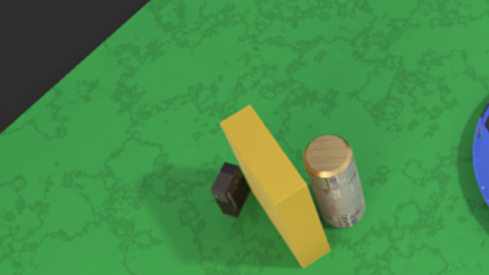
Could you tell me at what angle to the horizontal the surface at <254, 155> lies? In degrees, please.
0°
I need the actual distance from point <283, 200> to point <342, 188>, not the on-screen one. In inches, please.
4 inches
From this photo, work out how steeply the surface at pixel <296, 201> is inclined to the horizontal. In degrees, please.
90°
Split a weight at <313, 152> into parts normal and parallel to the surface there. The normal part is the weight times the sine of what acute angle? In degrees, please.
89°
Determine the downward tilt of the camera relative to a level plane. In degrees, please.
57°
